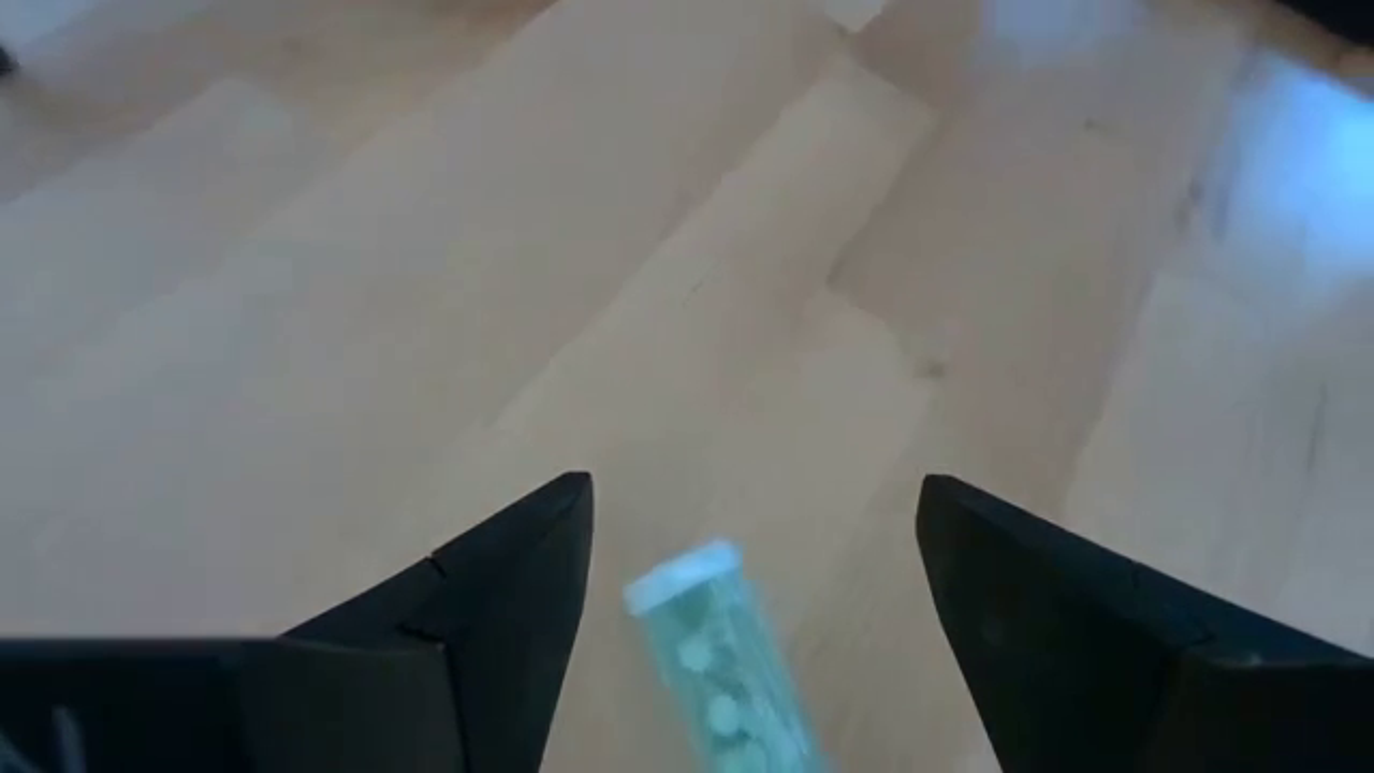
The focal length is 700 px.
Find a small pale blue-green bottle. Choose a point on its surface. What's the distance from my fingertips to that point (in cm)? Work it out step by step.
Where the fingertips would meet: at (757, 514), depth ≈ 11.0 cm
Small pale blue-green bottle: at (694, 604), depth ≈ 16.5 cm
Forward = object depth - fingertip depth = 16.5 - 11.0 = 5.5 cm
Right of the fingertips ≈ -1.0 cm
Down from the fingertips ≈ 3.1 cm
Straight-line distance = sqrt(forward^2 + right^2 + down^2) = sqrt(5.5^2 + (-1.0)^2 + 3.1^2) = 6.4 cm
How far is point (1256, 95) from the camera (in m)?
0.306
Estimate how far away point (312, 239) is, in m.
0.197
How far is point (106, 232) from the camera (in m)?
0.187
